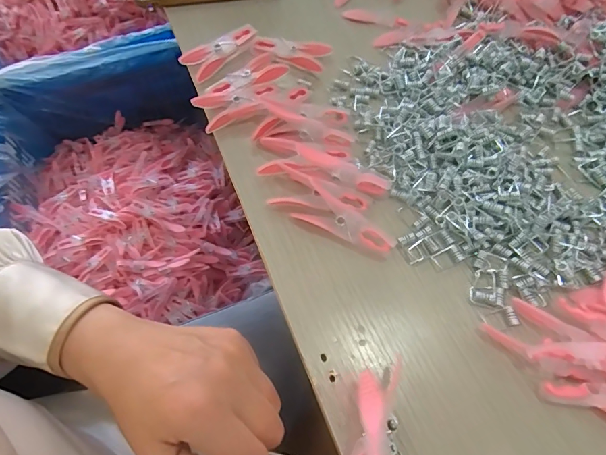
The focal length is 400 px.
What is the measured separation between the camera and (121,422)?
22.7cm

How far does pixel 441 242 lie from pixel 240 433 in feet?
0.63

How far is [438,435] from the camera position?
254 mm

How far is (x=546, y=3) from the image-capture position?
1.274 feet

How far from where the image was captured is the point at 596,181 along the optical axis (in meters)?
0.33

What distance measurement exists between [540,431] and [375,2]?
0.43 meters

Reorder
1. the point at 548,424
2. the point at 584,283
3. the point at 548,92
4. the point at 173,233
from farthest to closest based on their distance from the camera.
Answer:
1. the point at 173,233
2. the point at 548,92
3. the point at 584,283
4. the point at 548,424

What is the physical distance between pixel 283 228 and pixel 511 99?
24.1 cm

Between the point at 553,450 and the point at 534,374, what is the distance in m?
0.04

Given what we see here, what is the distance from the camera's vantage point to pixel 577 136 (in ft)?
1.16

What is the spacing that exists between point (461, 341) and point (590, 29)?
1.055ft

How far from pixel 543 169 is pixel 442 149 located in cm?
8.7

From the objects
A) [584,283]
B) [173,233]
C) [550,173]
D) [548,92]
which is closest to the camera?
[584,283]

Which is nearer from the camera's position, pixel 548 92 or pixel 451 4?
pixel 548 92

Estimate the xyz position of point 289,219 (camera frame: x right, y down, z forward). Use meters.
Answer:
(-0.011, -0.007, 0.314)

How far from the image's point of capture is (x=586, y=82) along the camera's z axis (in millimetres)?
371

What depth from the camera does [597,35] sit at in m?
0.37

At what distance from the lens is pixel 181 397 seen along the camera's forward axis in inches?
8.34

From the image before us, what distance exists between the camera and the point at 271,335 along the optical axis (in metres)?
0.49

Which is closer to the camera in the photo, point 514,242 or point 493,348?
point 493,348

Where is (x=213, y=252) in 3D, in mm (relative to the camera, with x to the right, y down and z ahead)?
(-164, 46, 729)

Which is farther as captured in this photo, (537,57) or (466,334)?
(537,57)

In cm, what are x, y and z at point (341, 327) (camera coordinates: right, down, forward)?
(2.7, 7.0, 27.8)
